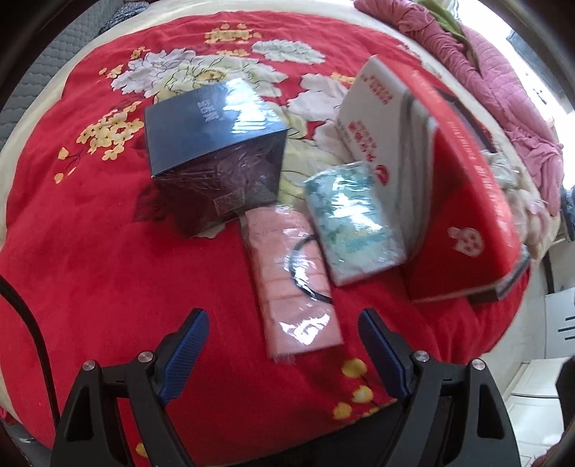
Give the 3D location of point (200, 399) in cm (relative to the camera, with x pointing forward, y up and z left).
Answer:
(11.1, -9.5, 5.5)

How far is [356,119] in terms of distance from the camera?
15.0 centimetres

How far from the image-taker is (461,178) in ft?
0.29

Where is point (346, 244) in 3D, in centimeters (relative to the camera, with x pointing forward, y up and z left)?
(13.8, 0.4, -4.0)

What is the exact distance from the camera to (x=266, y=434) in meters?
0.11

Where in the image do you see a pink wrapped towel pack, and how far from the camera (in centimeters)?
[297, 284], 12.9 centimeters

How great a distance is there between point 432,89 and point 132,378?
10.09 inches

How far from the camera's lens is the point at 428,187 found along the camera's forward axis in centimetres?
11.2

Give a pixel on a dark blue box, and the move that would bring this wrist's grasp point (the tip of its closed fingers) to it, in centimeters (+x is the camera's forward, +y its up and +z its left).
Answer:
[216,158], offset (-3.2, 8.1, 3.4)

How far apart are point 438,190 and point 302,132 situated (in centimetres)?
12.7

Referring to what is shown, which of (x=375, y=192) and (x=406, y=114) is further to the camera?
(x=375, y=192)

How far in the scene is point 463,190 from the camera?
0.09 metres

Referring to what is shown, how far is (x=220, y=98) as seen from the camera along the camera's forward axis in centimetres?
10.9

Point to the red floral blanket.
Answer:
(101, 252)

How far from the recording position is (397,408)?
0.14 metres

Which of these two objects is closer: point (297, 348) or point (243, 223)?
point (297, 348)

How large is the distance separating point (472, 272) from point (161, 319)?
0.642 ft

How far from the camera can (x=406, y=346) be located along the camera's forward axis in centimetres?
7.8

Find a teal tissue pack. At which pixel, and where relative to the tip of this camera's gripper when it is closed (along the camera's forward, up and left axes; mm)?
(354, 223), offset (10, 53, -46)

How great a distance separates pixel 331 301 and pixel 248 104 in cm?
13.0
